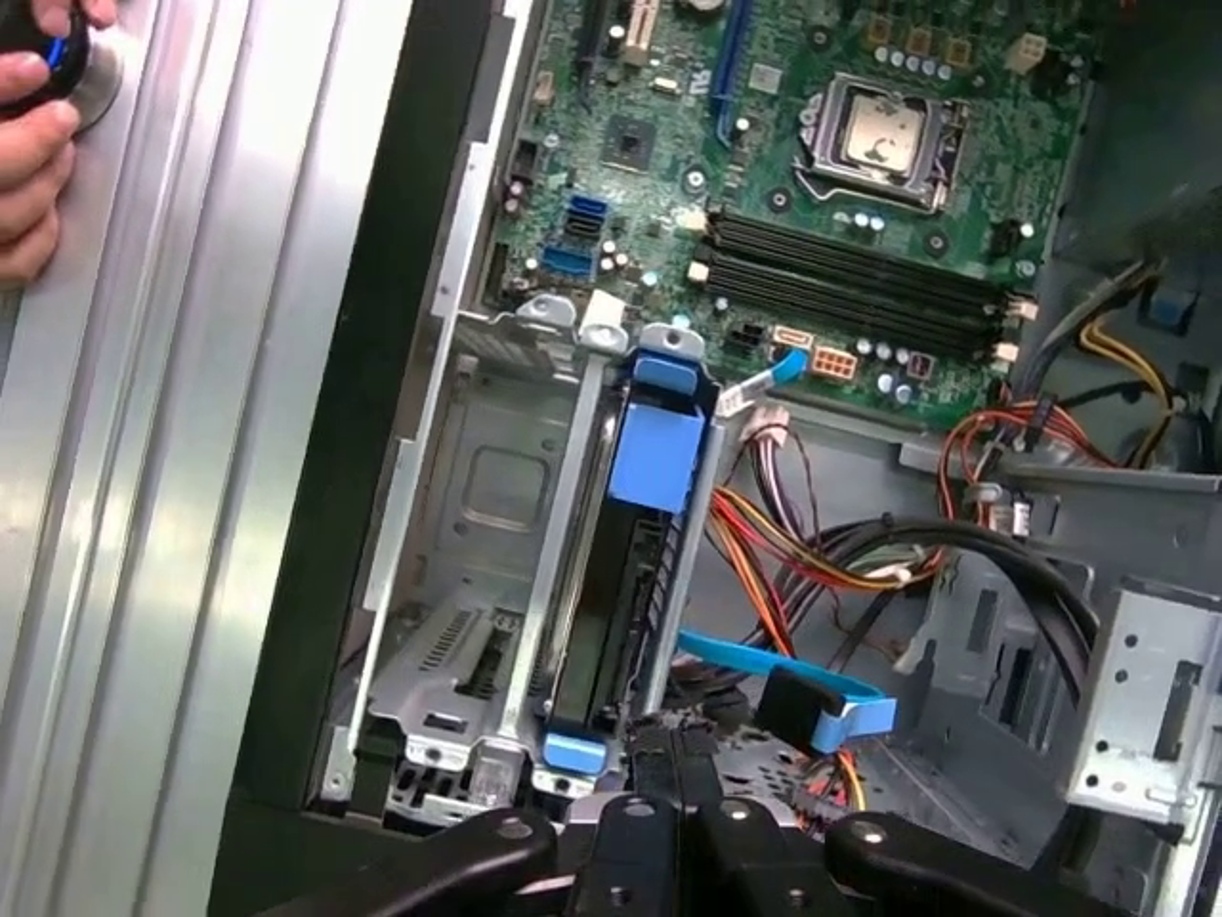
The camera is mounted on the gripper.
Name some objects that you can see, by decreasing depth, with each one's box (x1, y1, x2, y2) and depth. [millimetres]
green motherboard: [489, 0, 1094, 430], 345 mm
multicolored wire bundle: [672, 411, 930, 699], 294 mm

